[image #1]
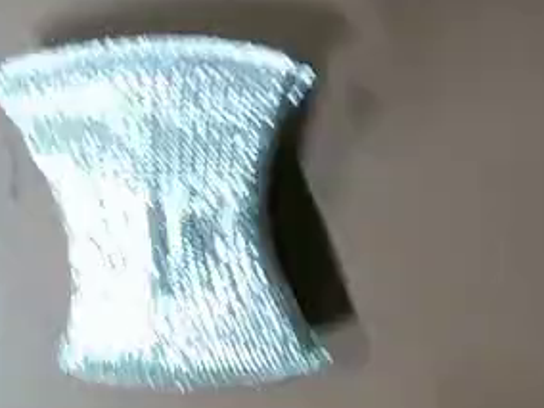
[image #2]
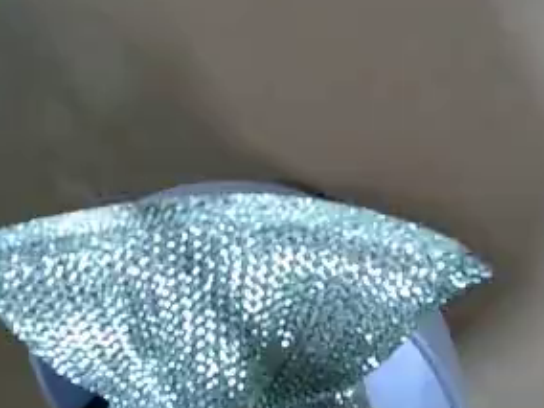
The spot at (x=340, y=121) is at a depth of 0.224 meters.
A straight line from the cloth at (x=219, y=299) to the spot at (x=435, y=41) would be 0.109 meters long.
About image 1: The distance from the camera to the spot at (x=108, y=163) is 0.233 meters.
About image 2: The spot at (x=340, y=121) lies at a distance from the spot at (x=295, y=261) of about 0.101 meters.
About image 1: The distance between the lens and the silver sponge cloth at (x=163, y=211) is 0.237 meters.
